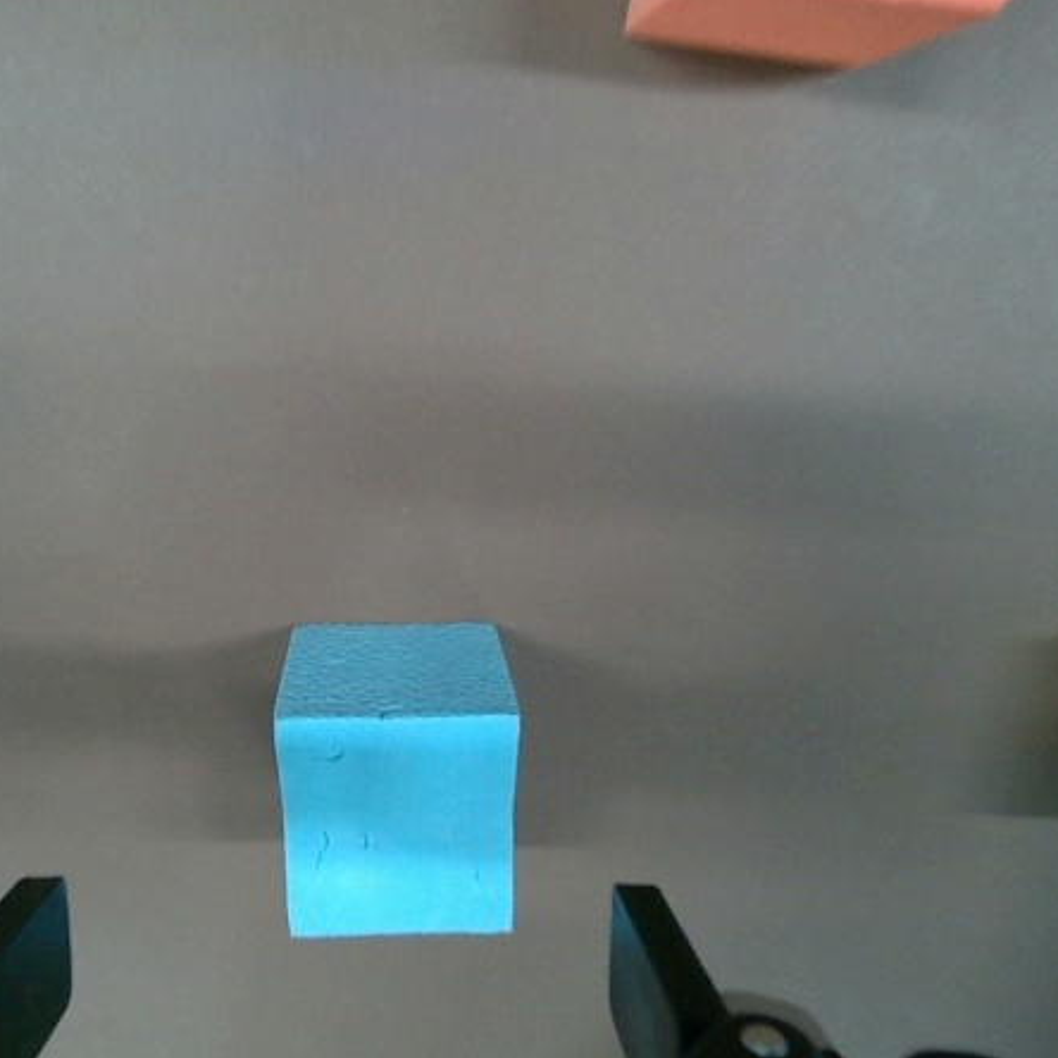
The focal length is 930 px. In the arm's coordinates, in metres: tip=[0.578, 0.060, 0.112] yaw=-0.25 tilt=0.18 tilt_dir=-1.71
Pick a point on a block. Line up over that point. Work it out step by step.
Block: at (396, 778)
Where the gripper would land: (354, 753)
Offset right in the picture ≈ 0.010 m
Offset up in the picture ≈ -0.007 m
Picture right, in the arm's axes = (cos(yaw), sin(yaw)) = (cos(-0.25), sin(-0.25)) = (0.969, -0.247)
Picture up, in the arm's axes = (-sin(yaw), cos(yaw)) = (0.247, 0.969)
Move = offset right · picture right + offset up · picture up = 0.010 · (0.969, -0.247) + (-0.007) · (0.247, 0.969) = (0.008, -0.009) m
Target = tip + move = (0.578, 0.060) + (0.008, -0.009) = (0.586, 0.051) m
Distance to move = √(0.008² + (-0.009)²) = 0.012 m
Lined up already (within 0.02 m)? 0.012 < 0.02, so yes
